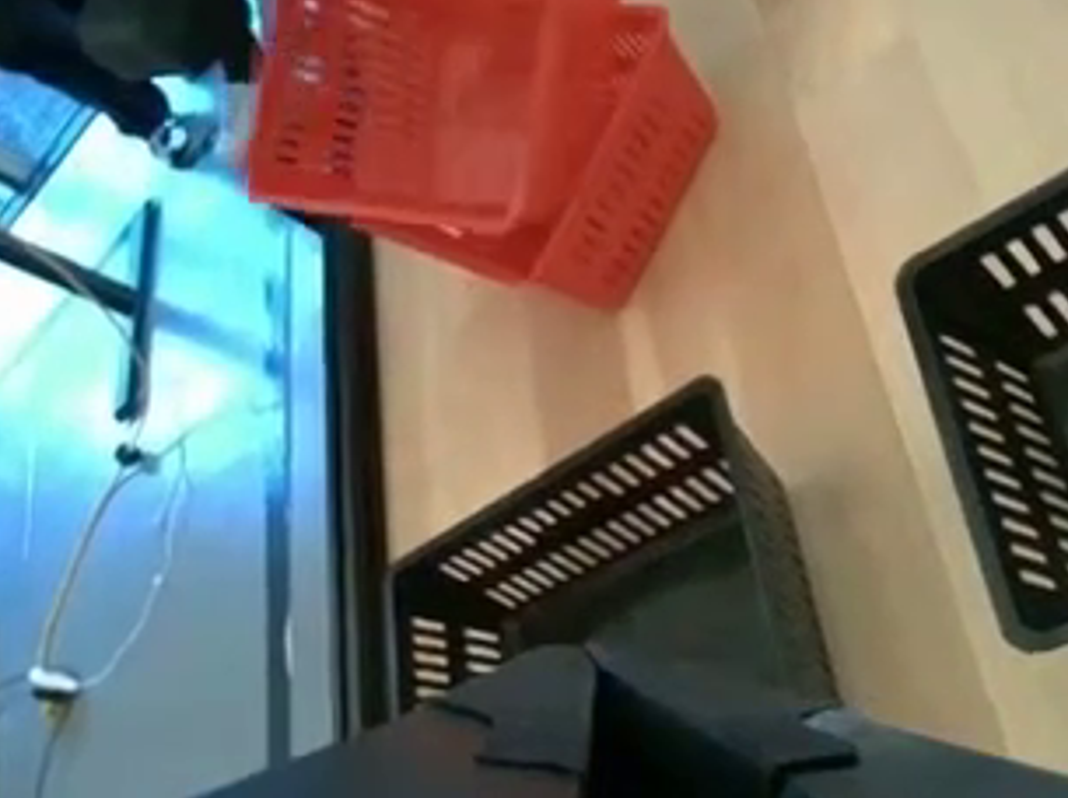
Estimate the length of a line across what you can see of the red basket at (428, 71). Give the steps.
Actual size ~ 12.7 cm
Edges: (271, 28), (600, 77)
Size in pixels = sqrt((600 - 271)**2 + (77 - 28)**2) = 333 px
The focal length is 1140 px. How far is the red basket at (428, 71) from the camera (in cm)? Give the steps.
Depth = focal length * actual size / size in pixels = 1140 * 12.7 / 333 = 43.5 cm
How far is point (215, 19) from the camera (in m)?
0.40
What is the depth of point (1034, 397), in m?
0.32
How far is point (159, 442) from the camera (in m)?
3.07
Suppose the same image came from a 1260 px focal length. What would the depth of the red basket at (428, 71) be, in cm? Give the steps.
Depth = focal length * actual size / size in pixels = 1260 * 12.7 / 333 = 48.1 cm
